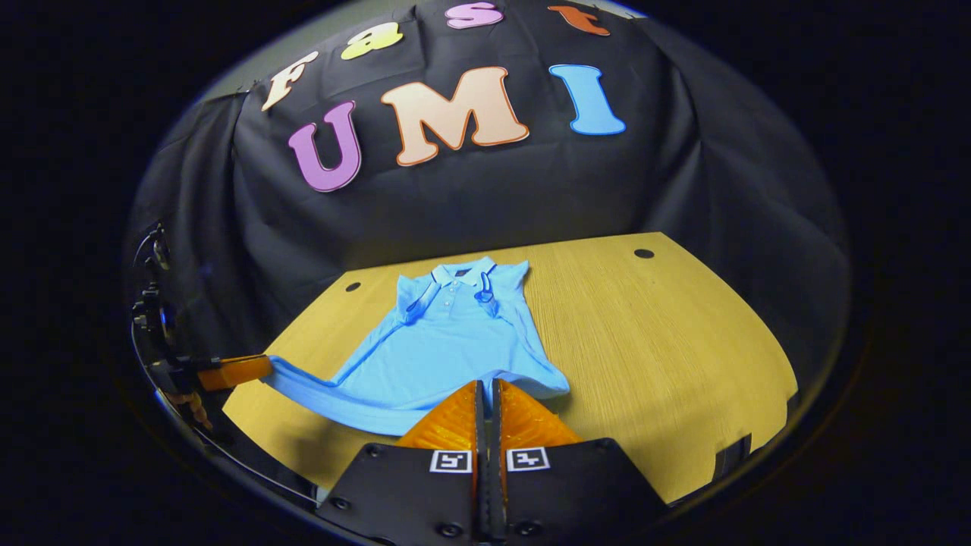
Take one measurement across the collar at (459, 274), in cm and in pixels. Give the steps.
Actual size ~ 15.5 cm
Edge pixels: (433, 279), (491, 269)
Size in pixels = sqrt((491 - 433)**2 + (279 - 269)**2) = 59 px
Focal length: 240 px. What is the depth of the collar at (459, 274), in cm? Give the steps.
Depth = focal length * actual size / size in pixels = 240 * 15.5 / 59 = 63.1 cm
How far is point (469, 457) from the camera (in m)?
0.062
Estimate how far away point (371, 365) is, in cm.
37.5
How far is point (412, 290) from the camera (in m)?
0.589
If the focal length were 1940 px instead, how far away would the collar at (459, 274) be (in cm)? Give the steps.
Depth = focal length * actual size / size in pixels = 1940 * 15.5 / 59 = 509.7 cm
